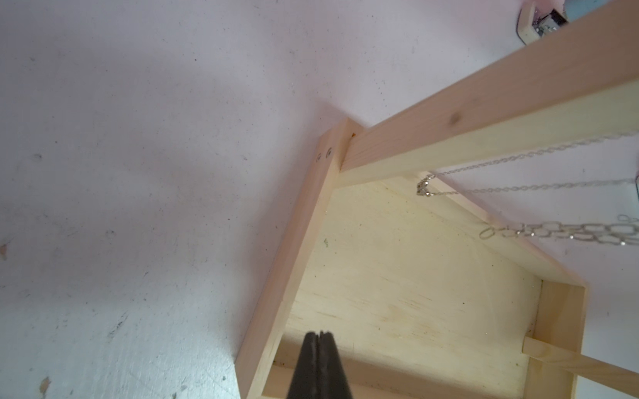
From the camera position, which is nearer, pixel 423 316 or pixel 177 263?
pixel 177 263

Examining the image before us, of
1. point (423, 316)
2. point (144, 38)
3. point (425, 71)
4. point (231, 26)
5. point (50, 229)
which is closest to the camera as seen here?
point (50, 229)

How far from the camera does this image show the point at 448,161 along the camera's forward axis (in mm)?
95

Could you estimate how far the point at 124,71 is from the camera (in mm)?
138

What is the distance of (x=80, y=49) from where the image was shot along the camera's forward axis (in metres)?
0.130

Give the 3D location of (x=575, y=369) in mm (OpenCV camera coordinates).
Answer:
(216, 135, 220)

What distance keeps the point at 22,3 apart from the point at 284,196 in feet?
0.507

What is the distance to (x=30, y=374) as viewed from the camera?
0.115 meters

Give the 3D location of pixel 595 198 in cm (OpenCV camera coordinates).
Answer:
(37.2, -0.1, 35.4)

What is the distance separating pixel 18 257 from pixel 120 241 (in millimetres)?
39

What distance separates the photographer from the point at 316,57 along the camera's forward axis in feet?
0.615

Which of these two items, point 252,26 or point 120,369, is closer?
point 120,369

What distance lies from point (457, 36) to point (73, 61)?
0.978 feet

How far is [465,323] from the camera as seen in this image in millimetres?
231

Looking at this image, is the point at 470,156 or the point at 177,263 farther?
the point at 177,263

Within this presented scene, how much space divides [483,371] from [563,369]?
79 millimetres

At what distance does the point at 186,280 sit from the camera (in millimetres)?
144

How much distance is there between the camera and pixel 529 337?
0.881ft

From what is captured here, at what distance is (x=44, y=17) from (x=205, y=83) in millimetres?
75

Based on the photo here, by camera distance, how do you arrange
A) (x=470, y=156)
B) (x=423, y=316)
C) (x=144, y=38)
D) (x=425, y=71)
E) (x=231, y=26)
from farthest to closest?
(x=425, y=71), (x=423, y=316), (x=231, y=26), (x=144, y=38), (x=470, y=156)

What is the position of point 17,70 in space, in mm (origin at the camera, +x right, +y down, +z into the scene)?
(-142, -57, 120)

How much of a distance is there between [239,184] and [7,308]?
11.5 centimetres

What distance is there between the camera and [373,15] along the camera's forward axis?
21.1cm
